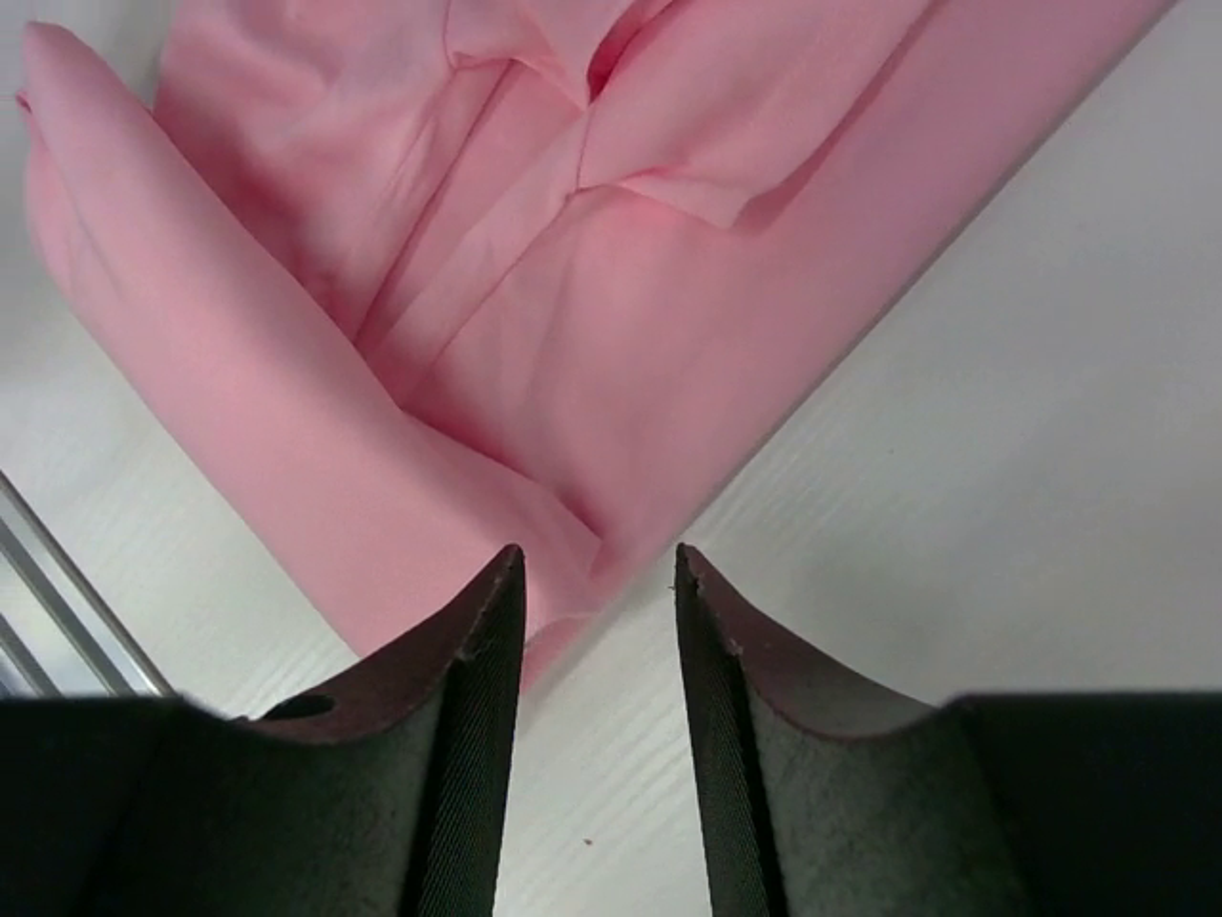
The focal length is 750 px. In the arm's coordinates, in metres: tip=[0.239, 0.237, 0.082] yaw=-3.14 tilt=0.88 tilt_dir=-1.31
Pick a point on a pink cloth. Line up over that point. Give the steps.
Pink cloth: pixel (596, 230)
Going straight down, the gripper lands at: (678, 528)
Offset right in the image ~ -0.023 m
Offset up in the image ~ 0.087 m
Image right, in the arm's axes = (cos(yaw), sin(yaw)) = (cos(-3.14), sin(-3.14)) = (-1.000, -0.002)
Image up, in the arm's axes = (-sin(yaw), cos(yaw)) = (0.002, -1.000)
Move = offset right * image right + offset up * image up = -0.023 * (-1.000, -0.002) + 0.087 * (0.002, -1.000) = (0.023, -0.087) m
New position = tip + move = (0.239, 0.237) + (0.023, -0.087) = (0.262, 0.150) m
Length of the move = sqrt(0.023**2 + (-0.087)**2) = 0.090 m
Lined up already (within 0.02 m)? 0.090 >= 0.02, so no
